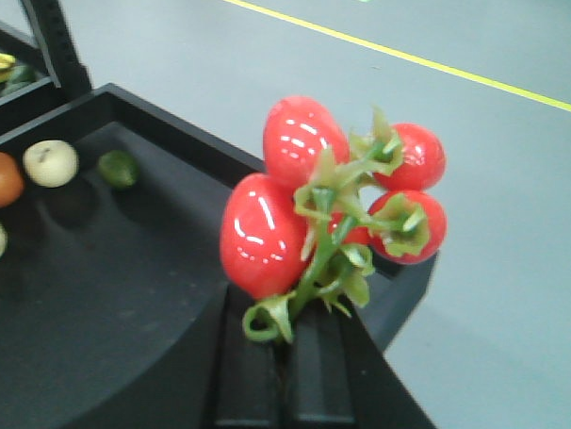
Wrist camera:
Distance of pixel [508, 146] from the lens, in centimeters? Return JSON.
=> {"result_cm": 200.3}
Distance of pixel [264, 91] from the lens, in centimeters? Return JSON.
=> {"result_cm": 233.8}
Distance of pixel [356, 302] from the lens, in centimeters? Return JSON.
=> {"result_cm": 11.0}
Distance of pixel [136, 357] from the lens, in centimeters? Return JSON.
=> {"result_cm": 59.5}
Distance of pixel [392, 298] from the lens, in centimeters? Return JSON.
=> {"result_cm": 57.7}
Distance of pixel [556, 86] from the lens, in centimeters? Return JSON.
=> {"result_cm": 231.7}
